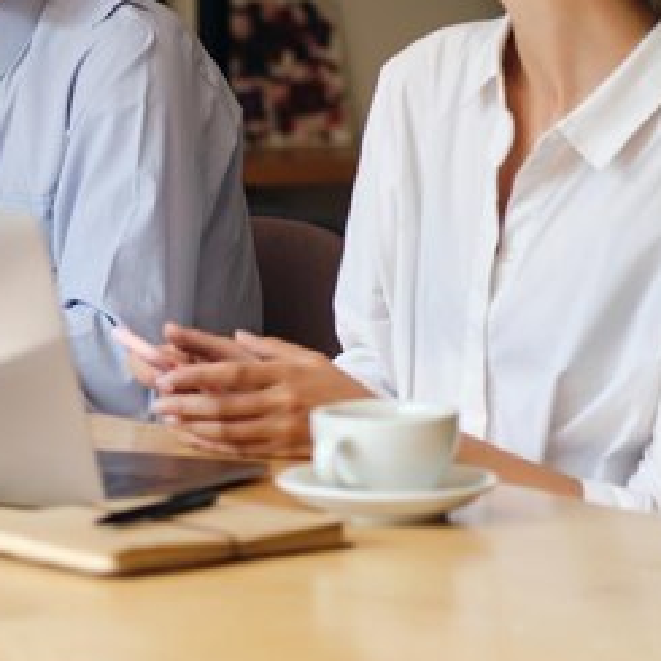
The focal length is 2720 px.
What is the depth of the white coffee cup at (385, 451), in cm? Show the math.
Opposite edges: (312, 444), (458, 444)
Physical size parallel to the image plane ≈ 9.1 cm
Size in the image = 458 − 312 = 146 px
Depth = focal length × physical size ÷ size in the image = 2720 × 9.1 ÷ 146 = 169.5 cm
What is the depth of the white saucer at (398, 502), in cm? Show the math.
Opposite edges: (274, 483), (496, 484)
Physical size parallel to the image plane ≈ 13.7 cm
Size in the image = √((496 − 274)² + (484 − 483)²) = 222 px
Depth = focal length × physical size ÷ size in the image = 2720 × 13.7 ÷ 222 = 167.9 cm
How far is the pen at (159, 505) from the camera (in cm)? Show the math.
Opposite edges: (99, 524), (222, 491)
Physical size parallel to the image plane ≈ 7.8 cm
Size in the image = √((222 − 99)² + (524 − 491)²) = 127 px
Depth = focal length × physical size ÷ size in the image = 2720 × 7.8 ÷ 127 = 167.1 cm
